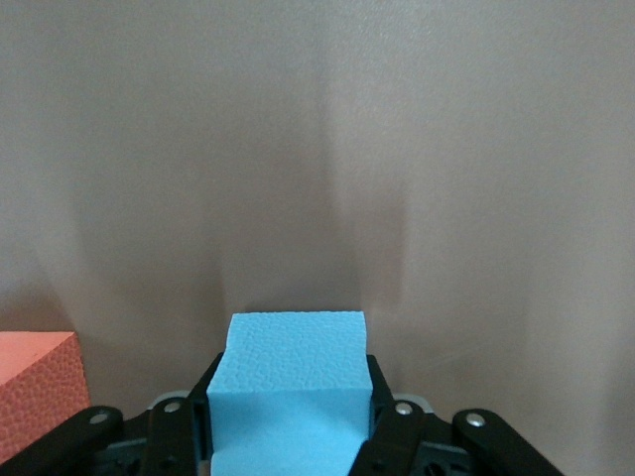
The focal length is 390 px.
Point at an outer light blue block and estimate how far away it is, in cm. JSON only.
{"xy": [290, 391], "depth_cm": 12.7}
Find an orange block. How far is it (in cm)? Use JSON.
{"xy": [43, 381], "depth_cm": 16.0}
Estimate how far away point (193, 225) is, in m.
0.170
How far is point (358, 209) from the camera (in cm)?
16.9
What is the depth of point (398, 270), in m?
0.175
